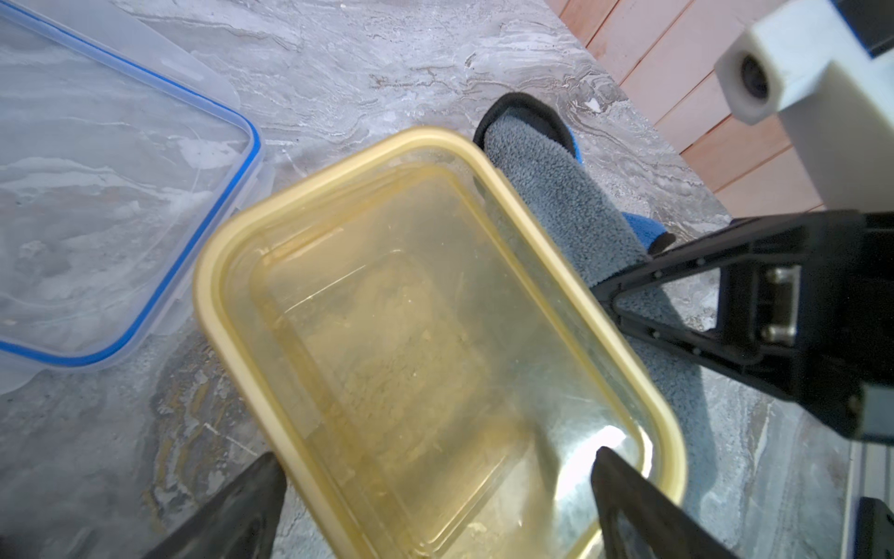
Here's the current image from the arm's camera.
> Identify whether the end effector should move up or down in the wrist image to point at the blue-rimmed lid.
up
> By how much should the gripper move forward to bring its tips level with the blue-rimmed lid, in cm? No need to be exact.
12 centimetres
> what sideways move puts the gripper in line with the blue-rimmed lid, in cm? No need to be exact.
left: 17 centimetres
